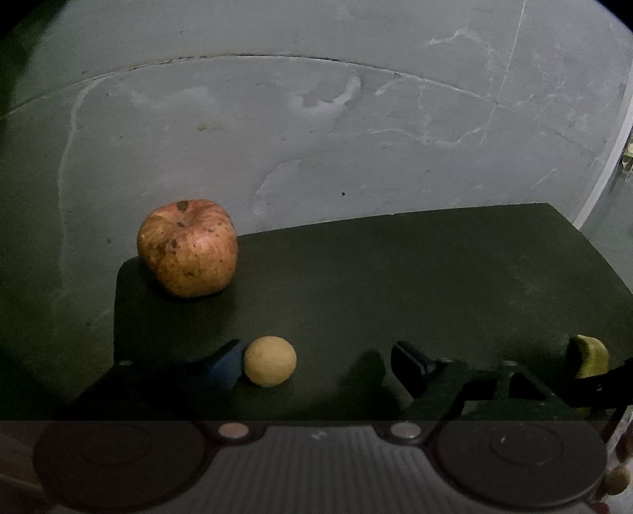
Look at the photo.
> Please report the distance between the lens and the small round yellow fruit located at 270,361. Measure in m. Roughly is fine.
0.13 meters.
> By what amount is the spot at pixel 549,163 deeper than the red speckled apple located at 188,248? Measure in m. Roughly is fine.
0.27 meters.
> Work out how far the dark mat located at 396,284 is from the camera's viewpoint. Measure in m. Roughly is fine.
0.19 meters.
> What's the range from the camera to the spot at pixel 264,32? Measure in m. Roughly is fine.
0.14 meters.
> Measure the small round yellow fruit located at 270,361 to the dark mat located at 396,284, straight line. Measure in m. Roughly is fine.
0.10 meters.
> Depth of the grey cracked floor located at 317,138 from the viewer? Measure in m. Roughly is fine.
0.22 meters.
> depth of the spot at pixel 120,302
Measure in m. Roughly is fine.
0.15 meters.
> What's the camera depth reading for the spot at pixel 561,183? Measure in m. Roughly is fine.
0.47 meters.
